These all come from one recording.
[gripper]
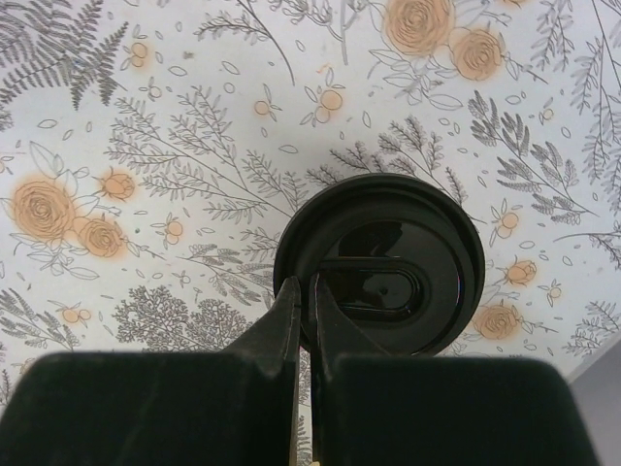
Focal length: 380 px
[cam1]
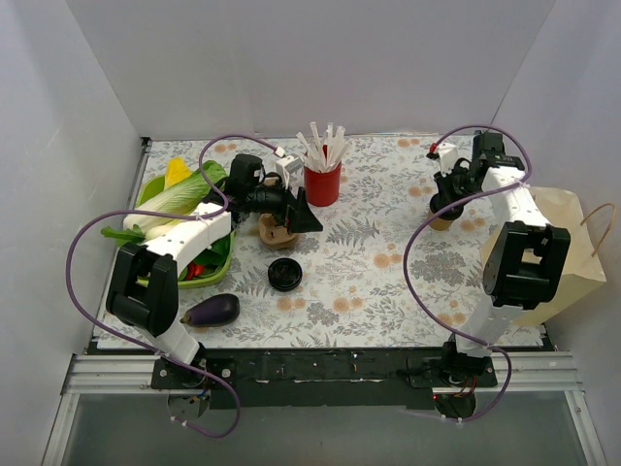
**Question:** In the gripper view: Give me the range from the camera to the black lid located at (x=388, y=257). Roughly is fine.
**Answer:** around 154 millimeters

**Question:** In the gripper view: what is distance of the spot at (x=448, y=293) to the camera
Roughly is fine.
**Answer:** around 157 millimeters

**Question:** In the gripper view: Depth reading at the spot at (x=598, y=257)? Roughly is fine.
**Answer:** around 253 millimeters

